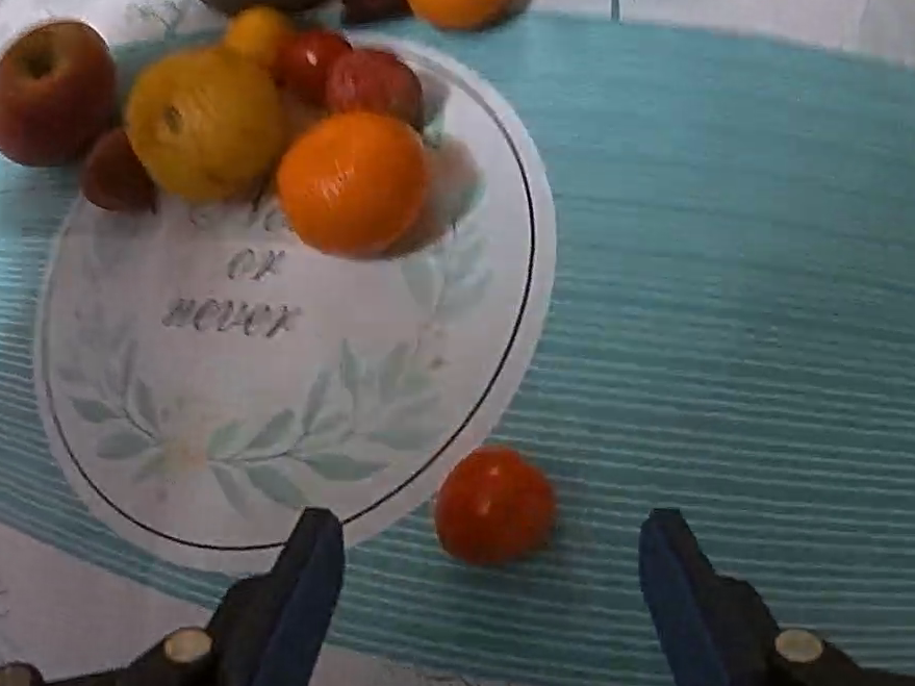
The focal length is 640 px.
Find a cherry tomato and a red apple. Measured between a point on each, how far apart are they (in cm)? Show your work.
Cherry tomato: pixel (497, 505), depth: about 15.1 cm
Red apple: pixel (51, 92), depth: about 19.6 cm
Offset in the image plane: about 23.0 cm
Depth offset = 19.6 - 15.1 = 4.5 cm
Straight-line distance = sqrt(offset in the image plane^2 + depth offset^2) = sqrt(23.0^2 + 4.5^2) = 23.4 cm
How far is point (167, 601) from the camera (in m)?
0.17
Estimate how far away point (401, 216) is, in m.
0.18
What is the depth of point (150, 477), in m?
0.19
